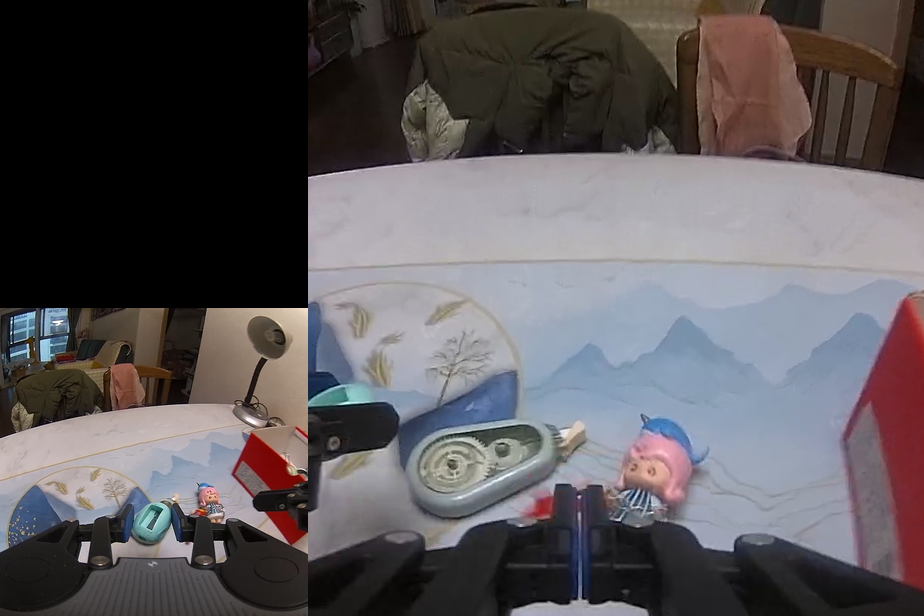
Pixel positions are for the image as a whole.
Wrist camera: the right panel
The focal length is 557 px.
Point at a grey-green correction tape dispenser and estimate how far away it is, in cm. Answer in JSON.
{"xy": [480, 466], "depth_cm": 28.5}
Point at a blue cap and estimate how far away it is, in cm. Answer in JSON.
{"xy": [667, 432], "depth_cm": 27.1}
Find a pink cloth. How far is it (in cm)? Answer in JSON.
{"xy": [748, 82], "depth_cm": 91.5}
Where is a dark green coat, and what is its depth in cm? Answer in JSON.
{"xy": [547, 75], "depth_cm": 106.4}
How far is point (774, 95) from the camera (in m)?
0.933
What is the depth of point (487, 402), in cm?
33.3
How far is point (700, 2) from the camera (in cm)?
202.2
